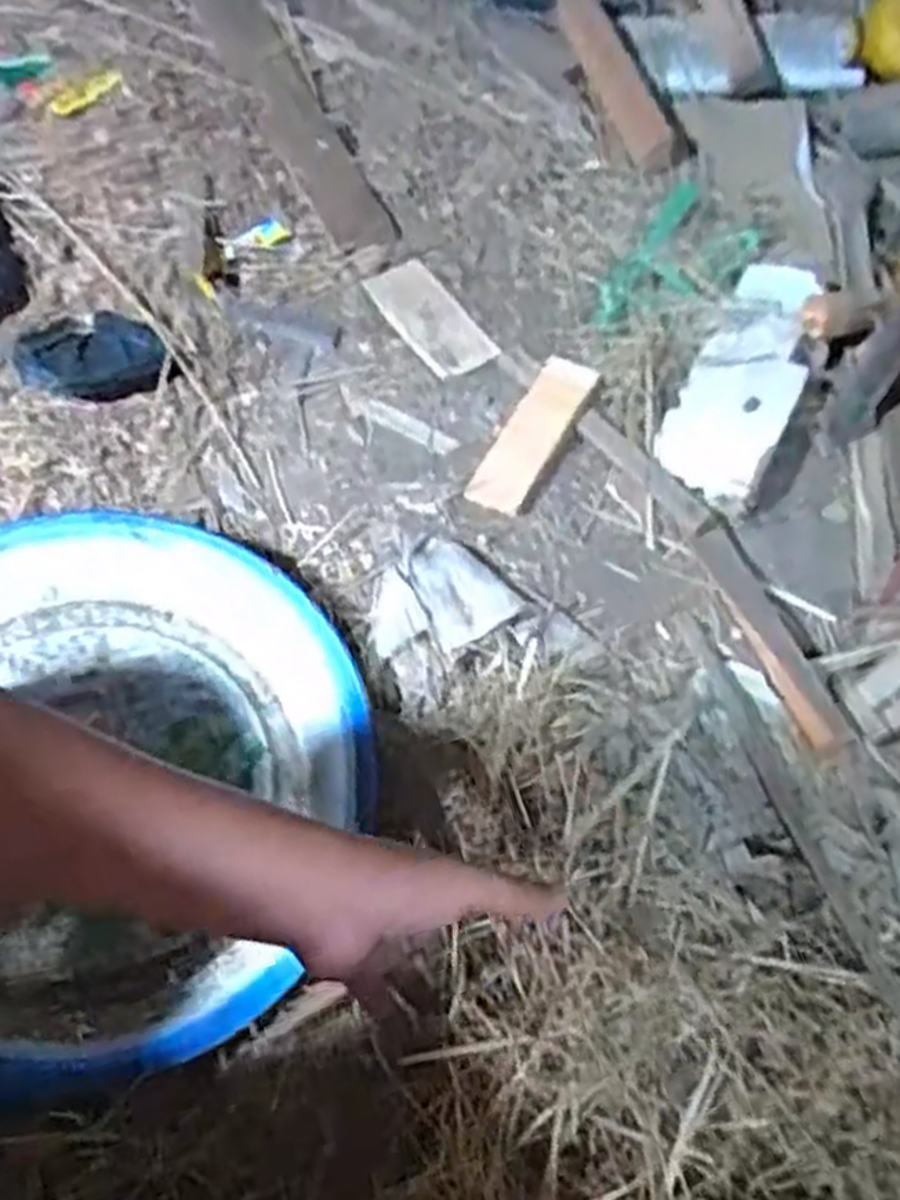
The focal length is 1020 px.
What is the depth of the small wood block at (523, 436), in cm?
82.3
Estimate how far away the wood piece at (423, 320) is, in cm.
87.1
